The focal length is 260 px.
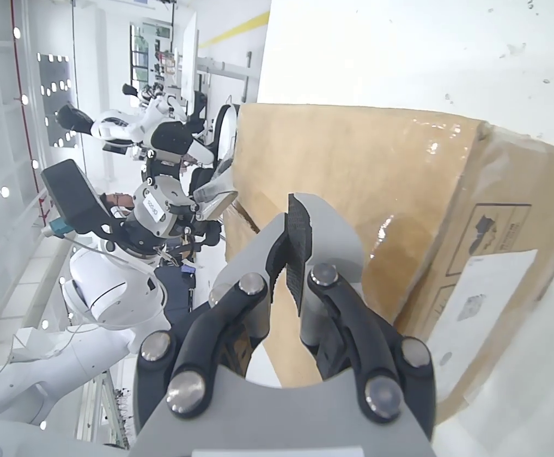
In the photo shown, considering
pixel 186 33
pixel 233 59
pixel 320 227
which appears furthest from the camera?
pixel 233 59

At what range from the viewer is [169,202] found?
0.31 m

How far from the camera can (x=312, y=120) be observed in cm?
15.8

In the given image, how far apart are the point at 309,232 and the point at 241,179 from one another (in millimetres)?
220

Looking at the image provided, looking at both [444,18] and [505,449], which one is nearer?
[505,449]

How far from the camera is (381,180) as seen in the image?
0.11 meters

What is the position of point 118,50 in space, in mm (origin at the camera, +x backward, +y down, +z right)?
(-5542, -3892, -3517)

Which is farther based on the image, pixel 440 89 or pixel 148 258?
pixel 148 258

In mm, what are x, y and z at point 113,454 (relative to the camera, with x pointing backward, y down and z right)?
(-435, 378, -274)

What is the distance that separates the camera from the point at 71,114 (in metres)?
1.85

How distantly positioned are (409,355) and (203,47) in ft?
17.19

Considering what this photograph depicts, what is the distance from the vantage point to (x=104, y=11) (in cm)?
510.3

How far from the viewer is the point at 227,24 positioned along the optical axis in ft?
10.37

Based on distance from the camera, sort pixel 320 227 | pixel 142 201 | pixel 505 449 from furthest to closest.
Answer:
pixel 142 201 → pixel 505 449 → pixel 320 227

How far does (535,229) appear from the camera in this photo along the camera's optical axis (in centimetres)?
11.7

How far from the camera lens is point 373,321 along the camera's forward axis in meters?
0.07

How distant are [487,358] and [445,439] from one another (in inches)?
5.92

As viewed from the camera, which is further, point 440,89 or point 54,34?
point 54,34

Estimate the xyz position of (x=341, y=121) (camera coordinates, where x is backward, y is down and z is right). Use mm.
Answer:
(-132, -55, 32)

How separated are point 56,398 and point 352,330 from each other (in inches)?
28.12

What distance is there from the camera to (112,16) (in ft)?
17.03

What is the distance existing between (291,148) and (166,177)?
0.693 ft

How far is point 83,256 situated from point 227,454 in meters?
0.40
